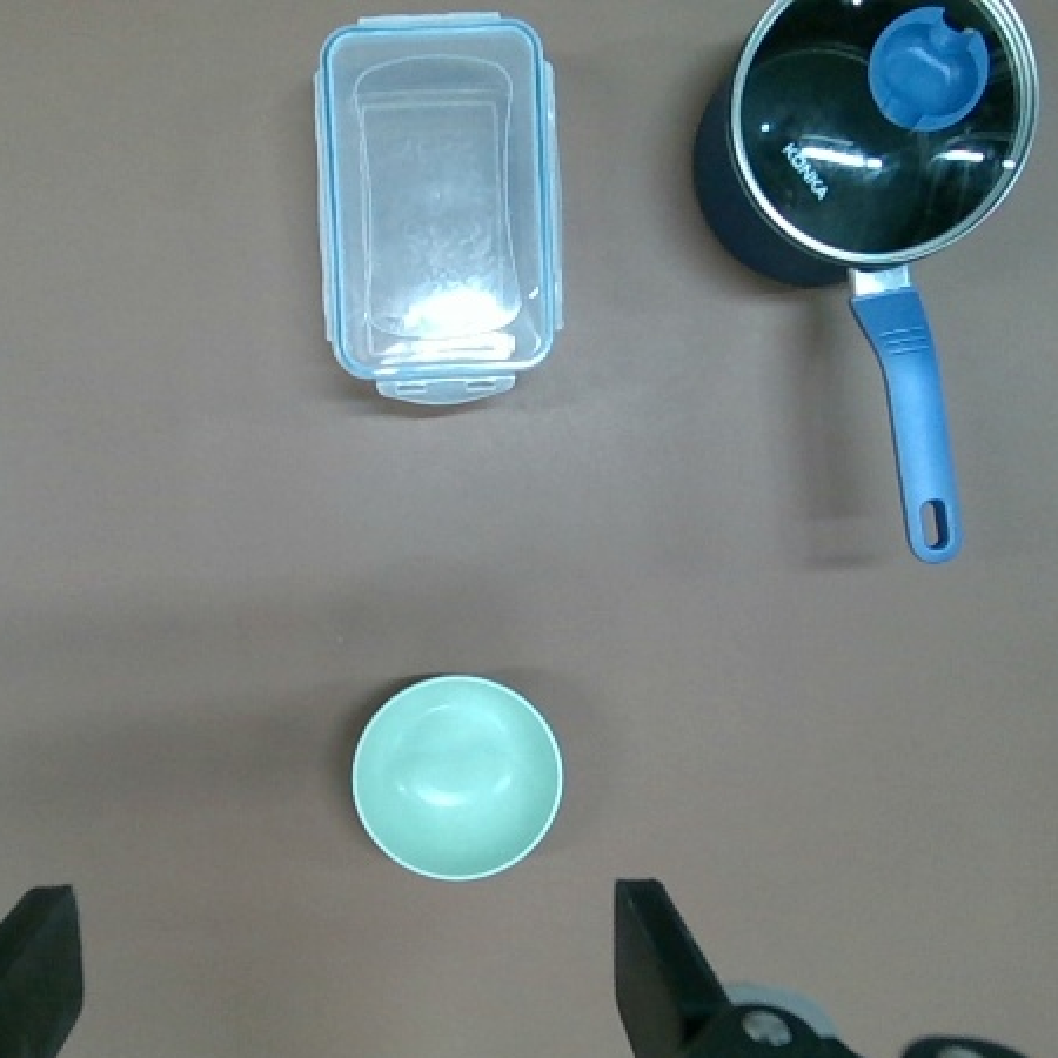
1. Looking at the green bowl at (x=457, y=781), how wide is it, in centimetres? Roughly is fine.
Approx. 14 centimetres.
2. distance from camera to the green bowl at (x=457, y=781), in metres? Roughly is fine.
Approx. 0.64 metres.
